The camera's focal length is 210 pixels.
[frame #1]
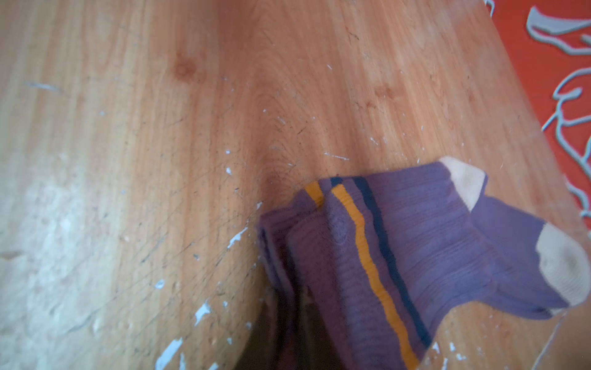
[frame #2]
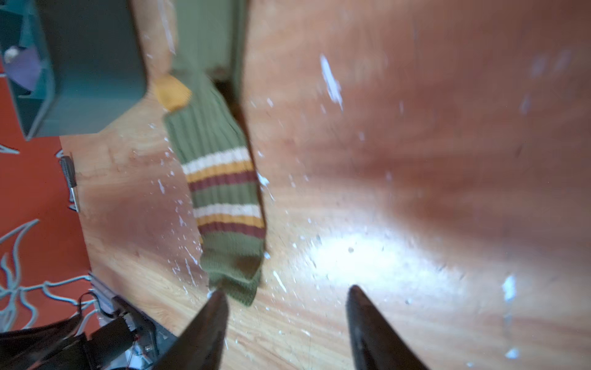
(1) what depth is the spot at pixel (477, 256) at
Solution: 0.11 m
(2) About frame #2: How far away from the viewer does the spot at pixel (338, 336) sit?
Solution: 0.16 m
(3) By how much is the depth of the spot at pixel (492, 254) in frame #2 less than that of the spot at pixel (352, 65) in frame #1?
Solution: 0.08 m
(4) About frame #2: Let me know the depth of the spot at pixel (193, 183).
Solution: 0.22 m
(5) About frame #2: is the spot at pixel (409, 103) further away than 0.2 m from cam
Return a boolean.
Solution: False
